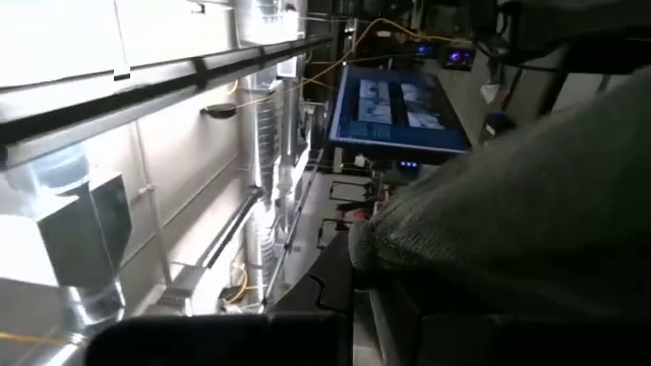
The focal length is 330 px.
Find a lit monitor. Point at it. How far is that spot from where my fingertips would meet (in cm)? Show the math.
Where the fingertips would meet: at (358, 243), depth ~ 11.0 cm
Lit monitor: at (397, 106), depth ~ 109.3 cm
Forward = object depth - fingertip depth = 109.3 - 11.0 = 98.3 cm
Right of the fingertips ~ 21.8 cm
Down from the fingertips ~ -28.5 cm
Distance = sqrt(forward**2 + right**2 + down**2) = sqrt(98.3**2 + 21.8**2 + (-28.5)**2) = 104.6 cm
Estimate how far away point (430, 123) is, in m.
1.013
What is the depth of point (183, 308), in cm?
322.7
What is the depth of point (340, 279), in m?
0.072
